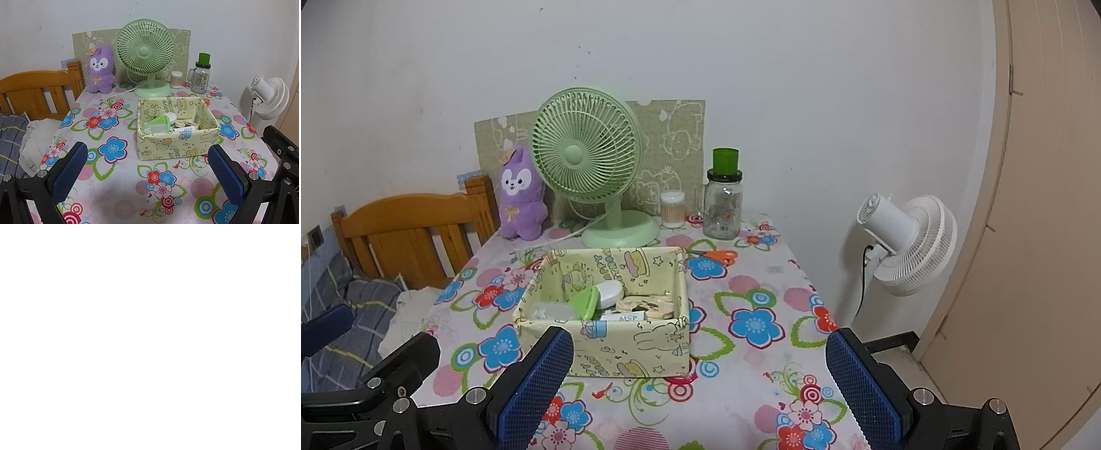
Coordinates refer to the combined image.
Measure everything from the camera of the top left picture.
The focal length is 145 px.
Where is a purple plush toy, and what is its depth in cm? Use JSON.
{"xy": [100, 69], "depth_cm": 62.4}
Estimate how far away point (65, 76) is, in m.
0.682
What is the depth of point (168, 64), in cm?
52.7
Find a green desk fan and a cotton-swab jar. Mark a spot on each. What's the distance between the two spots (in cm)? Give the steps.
Green desk fan: at (145, 55), depth ≈ 48.2 cm
Cotton-swab jar: at (176, 79), depth ≈ 69.0 cm
Difference in the image plane ≈ 15.8 cm
Depth difference = 69.0 - 48.2 = 20.8 cm
Distance = sqrt(difference in the image plane^2 + depth difference^2) = sqrt(15.8^2 + 20.8^2) = 26.1 cm
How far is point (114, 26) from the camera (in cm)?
61.5
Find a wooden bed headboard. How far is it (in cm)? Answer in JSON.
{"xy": [34, 90], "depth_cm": 70.6}
